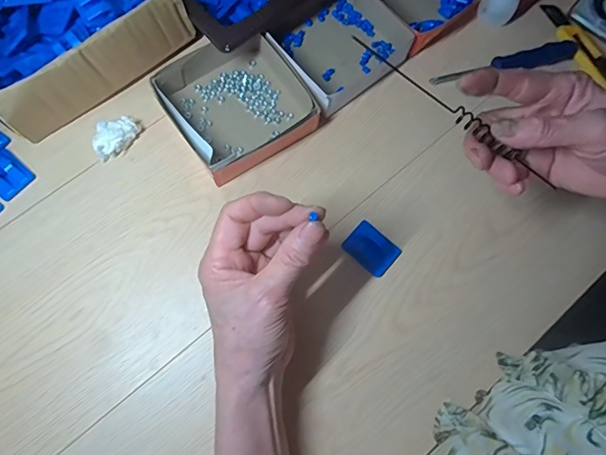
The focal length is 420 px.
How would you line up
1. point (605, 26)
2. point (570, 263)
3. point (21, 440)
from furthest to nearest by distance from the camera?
point (605, 26) > point (570, 263) > point (21, 440)

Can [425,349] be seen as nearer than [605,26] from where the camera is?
Yes

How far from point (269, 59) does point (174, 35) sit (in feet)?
0.312

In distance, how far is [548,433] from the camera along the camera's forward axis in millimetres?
256

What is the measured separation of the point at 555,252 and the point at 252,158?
30.1 centimetres

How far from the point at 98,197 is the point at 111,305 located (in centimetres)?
10.5

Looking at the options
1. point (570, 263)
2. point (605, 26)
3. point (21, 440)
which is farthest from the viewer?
point (605, 26)

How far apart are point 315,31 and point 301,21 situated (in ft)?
0.059

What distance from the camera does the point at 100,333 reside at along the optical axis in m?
0.366

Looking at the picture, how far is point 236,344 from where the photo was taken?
28.4 cm

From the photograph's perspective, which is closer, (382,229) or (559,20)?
(382,229)

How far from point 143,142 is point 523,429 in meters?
0.394

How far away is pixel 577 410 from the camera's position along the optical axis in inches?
10.23

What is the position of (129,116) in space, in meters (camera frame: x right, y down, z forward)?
(-0.174, -0.111, 0.422)

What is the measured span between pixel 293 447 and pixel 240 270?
0.510 ft

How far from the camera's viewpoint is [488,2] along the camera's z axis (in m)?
0.442

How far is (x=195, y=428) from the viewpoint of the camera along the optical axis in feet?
1.108

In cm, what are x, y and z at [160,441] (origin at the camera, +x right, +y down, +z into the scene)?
(-11.3, 17.0, 33.6)

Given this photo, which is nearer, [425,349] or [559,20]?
[425,349]

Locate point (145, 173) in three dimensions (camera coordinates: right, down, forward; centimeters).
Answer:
(-15.2, -5.2, 40.7)

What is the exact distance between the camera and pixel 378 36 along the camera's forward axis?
451 mm

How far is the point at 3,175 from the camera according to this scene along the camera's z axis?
1.285 ft

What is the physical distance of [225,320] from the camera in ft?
0.945
